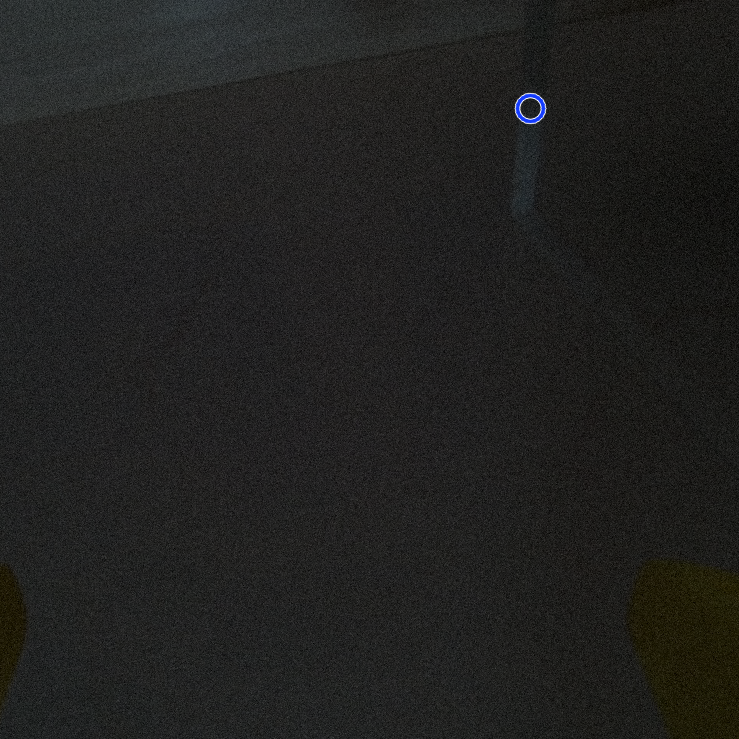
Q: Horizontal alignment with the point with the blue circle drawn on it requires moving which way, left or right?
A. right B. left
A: A
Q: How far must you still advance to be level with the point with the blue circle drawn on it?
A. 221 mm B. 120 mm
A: A
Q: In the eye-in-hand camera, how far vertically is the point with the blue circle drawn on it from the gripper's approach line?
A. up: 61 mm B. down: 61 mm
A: A
